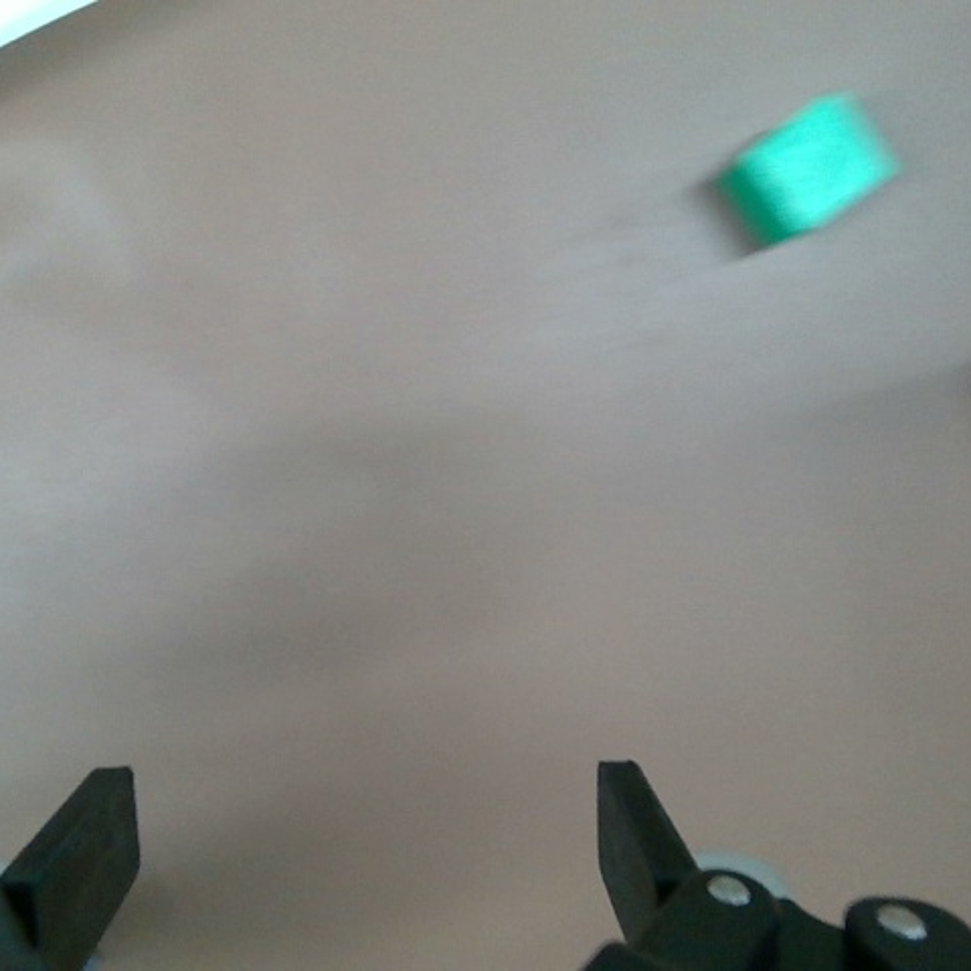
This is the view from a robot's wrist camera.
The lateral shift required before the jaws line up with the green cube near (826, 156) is 20.9 centimetres to the right.
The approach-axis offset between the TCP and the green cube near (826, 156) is 23.3 centimetres.
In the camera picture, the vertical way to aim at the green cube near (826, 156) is up.
